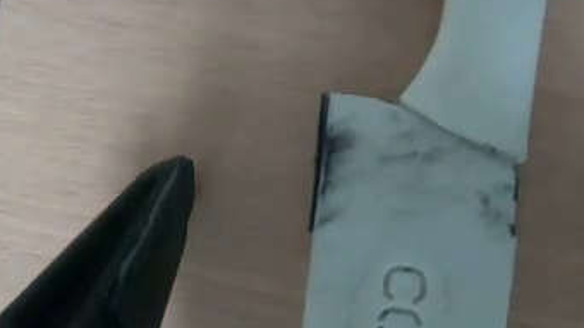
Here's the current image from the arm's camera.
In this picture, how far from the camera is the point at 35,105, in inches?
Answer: 6.3in
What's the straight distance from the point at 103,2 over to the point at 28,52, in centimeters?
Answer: 2.4cm
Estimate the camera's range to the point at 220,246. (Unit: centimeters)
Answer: 15.0cm
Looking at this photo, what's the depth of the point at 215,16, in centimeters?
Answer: 15.3cm
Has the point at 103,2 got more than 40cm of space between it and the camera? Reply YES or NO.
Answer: NO
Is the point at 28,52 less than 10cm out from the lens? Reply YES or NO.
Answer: NO
